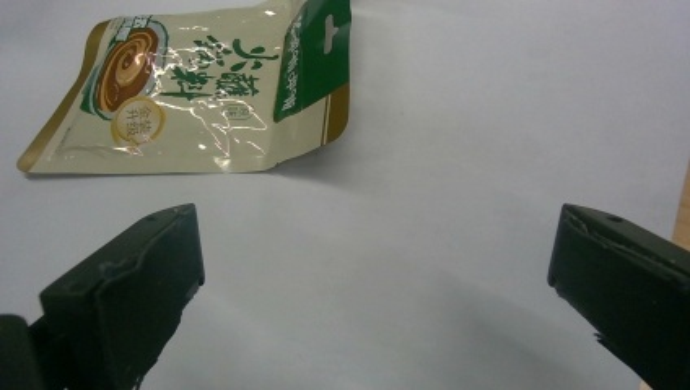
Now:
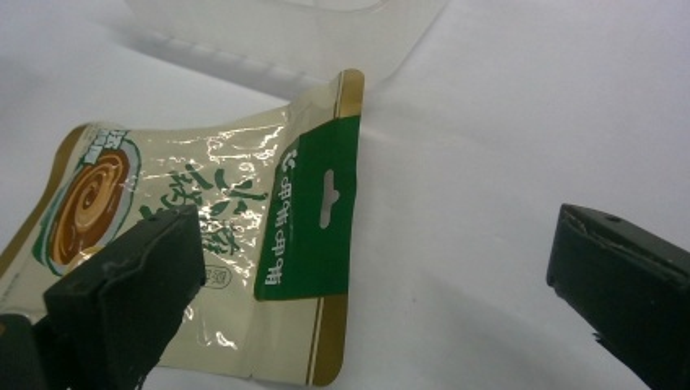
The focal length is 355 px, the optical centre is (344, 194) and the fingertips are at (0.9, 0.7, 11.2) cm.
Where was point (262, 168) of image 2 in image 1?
[273, 37]
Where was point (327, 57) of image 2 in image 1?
out of view
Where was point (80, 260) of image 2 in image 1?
[125, 107]
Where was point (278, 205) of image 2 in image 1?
[289, 58]
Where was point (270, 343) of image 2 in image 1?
[291, 138]
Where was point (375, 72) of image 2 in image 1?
out of view
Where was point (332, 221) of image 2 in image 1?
[333, 48]
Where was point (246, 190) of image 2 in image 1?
[260, 54]
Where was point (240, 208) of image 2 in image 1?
[256, 66]
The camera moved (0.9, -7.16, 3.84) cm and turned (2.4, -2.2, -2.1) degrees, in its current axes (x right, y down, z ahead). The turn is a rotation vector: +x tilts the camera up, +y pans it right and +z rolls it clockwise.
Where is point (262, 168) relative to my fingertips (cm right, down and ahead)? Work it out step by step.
Match in image 1: (273, 37)
Lens distortion: small
Without the rotation = (273, 37) rotated by (-2.4, 2.2, 2.1) degrees = (294, 53)
Disparity in y = 53 - 168 = -115 px
Pixels from centre = 53 - 194 = -141 px
Depth = (focal length · move down - pixels from centre · move ahead) / disparity = (355 · (-7.16) - (-141) · 3.84) / (-115) = (-2541.8 - (-541.44)) / (-115) = -2000.36 / (-115) = 17.4 cm
Right of the camera = (x - centre x) · depth / focal length = (262 - 344) · 17.4 / 355 = -4.0 cm
Down from the camera = (y - centre y) · depth / focal length = (168 - 194) · 17.4 / 355 = -1.3 cm
Offset = (right, down, depth) - fingertips = (-4.0, -1.3, 17.4) - (0.9, 0.7, 11.2) = (-4.9, -2.0, 6.2) cm
Between the fingers? no
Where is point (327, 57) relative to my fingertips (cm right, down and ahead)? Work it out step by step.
Match in image 1: out of view, so can't triangulate
Estimated depth ≈ 19.0 cm
Right of the camera = (x - centre x) · depth / focal length = (327 - 344) · 19.0 / 355 = -0.9 cm
Down from the camera = (y - centre y) · depth / focal length = (57 - 194) · 19.0 / 355 = -7.3 cm
Offset = (right, down, depth) - fingertips = (-0.9, -7.3, 19.0) - (0.9, 0.7, 11.2) = (-1.8, -8.0, 7.8) cm
Between the fingers? no
